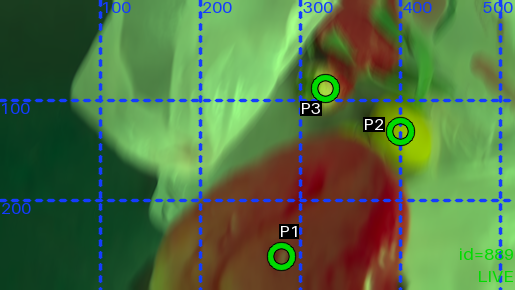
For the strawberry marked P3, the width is 5.3 cm.
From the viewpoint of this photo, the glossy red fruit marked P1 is 7.2 cm away.
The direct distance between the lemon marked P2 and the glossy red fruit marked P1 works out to 31.9 cm.
